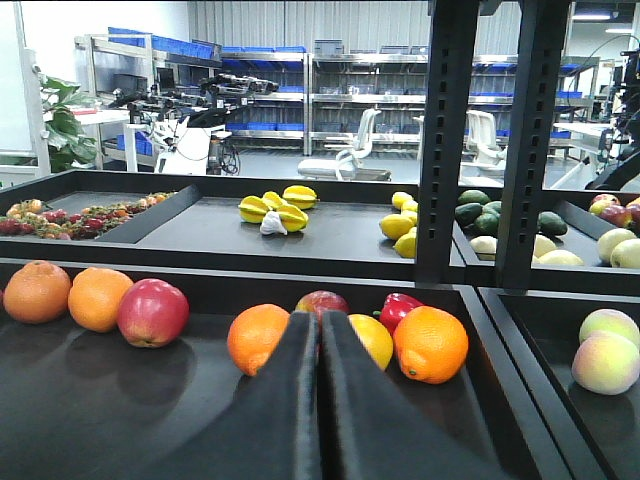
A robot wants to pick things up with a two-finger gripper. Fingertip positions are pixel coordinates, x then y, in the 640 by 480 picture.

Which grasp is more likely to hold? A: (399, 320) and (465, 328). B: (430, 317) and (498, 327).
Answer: A

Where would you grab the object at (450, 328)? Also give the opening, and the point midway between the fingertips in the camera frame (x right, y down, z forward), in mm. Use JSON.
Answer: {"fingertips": [[398, 319], [465, 332]], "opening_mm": 84, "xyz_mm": [146, 131, 635]}

